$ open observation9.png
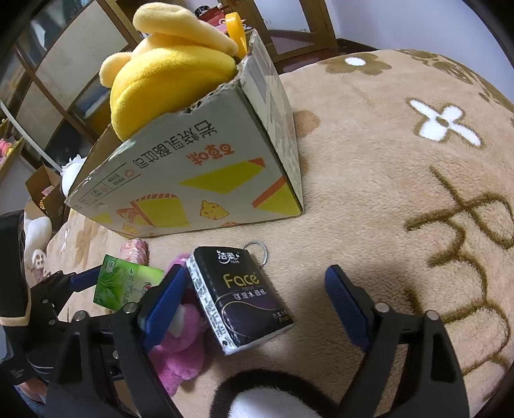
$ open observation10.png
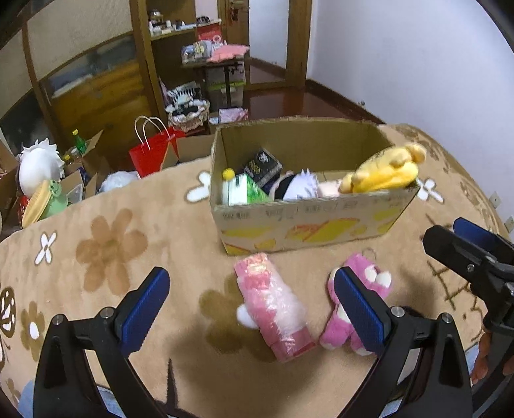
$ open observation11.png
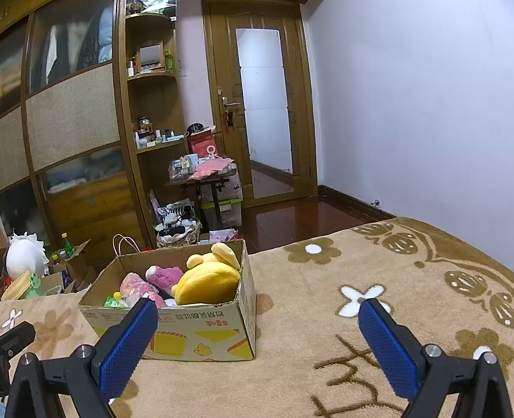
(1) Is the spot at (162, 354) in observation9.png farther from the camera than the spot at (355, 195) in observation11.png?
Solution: no
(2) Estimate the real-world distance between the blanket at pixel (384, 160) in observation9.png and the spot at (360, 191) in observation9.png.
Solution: roughly 39 mm
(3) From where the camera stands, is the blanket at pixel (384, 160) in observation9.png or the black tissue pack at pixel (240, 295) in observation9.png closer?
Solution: the black tissue pack
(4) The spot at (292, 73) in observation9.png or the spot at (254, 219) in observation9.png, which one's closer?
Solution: the spot at (254, 219) in observation9.png
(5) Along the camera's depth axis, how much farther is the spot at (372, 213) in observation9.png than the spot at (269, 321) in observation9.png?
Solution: roughly 30 mm
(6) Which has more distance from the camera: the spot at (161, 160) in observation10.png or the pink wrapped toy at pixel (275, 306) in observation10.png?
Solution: the spot at (161, 160) in observation10.png
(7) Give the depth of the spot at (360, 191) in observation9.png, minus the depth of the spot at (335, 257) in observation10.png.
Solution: -126 mm
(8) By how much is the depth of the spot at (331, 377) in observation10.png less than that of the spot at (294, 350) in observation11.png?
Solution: 111 mm
